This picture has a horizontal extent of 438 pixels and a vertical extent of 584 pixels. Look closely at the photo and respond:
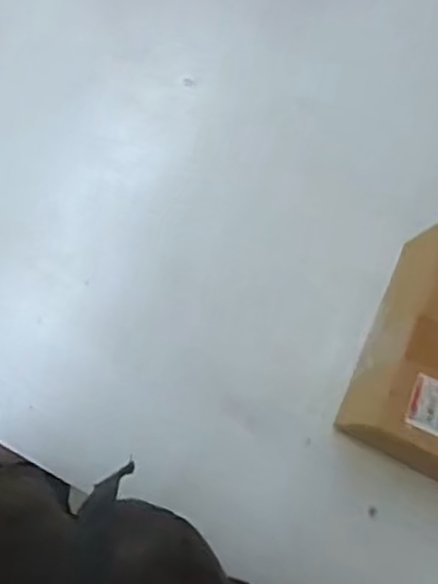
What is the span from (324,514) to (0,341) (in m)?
0.39

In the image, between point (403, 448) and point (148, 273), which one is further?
point (148, 273)

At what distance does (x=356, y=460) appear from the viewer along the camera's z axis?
2.644 ft

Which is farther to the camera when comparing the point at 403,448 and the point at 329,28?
the point at 329,28

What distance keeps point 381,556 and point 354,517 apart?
45 millimetres

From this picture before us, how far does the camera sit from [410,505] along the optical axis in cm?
80.3

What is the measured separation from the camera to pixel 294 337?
829 millimetres

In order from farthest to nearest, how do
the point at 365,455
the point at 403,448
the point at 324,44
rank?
the point at 324,44 > the point at 365,455 > the point at 403,448

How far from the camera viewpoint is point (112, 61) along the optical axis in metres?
0.84

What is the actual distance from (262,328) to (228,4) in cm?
41.3

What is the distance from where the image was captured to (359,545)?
80.1 cm

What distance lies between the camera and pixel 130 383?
0.81m

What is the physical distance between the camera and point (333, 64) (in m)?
0.88

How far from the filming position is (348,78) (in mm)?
883

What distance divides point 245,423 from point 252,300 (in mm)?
134

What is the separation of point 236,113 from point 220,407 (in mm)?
343

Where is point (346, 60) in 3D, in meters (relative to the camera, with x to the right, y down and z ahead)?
(0.160, -0.291, 0.889)

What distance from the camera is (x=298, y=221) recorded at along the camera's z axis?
0.84 meters

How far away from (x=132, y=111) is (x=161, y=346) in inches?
11.11

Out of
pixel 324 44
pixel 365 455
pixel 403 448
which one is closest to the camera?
pixel 403 448

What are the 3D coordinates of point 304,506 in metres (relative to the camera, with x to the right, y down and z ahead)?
(0.084, 0.219, 0.804)

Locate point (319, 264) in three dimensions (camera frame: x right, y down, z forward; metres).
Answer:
(0.111, -0.034, 0.835)
